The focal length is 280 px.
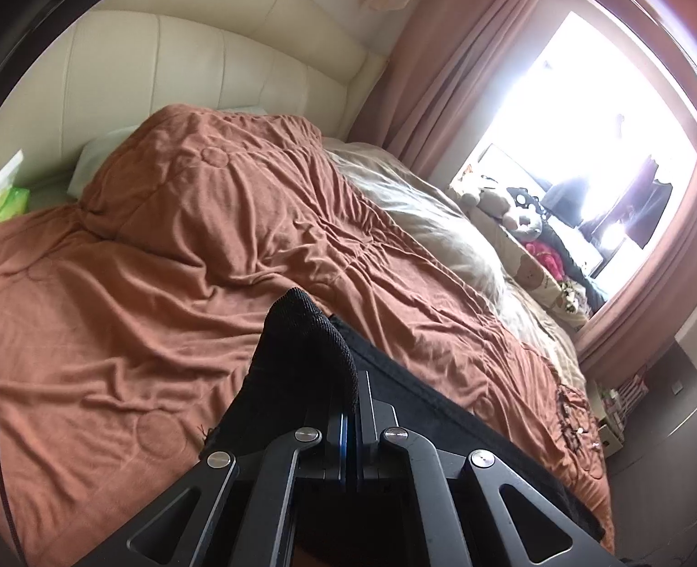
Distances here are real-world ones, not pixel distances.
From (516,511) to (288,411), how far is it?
0.321ft

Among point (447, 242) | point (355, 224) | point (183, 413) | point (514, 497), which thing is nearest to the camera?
point (514, 497)

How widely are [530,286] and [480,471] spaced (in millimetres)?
1668

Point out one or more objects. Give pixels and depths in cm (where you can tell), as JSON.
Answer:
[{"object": "black pants", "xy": [309, 354], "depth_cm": 11.6}, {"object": "green packet", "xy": [6, 203]}, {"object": "cream headboard", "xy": [172, 66]}, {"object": "rust-brown bedspread", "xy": [117, 308], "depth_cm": 24.8}]

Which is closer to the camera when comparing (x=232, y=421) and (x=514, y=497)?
(x=514, y=497)

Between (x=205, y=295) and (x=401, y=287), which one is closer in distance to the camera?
(x=205, y=295)

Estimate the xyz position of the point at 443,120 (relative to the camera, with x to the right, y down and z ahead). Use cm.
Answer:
(47.1, -81.9, 116.7)

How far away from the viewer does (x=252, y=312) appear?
15.37 inches

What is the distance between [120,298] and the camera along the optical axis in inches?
10.52

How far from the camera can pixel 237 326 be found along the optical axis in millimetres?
345

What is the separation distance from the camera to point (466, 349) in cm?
56.3

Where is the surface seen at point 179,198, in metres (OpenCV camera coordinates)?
(-0.239, -0.126, 0.334)

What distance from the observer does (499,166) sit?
1.800 m

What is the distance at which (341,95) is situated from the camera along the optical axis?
1143 millimetres

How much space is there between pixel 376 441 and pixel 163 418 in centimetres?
25.8

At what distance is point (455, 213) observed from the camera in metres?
1.193

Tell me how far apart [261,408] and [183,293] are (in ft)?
0.951

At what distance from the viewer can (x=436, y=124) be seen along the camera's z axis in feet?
3.921
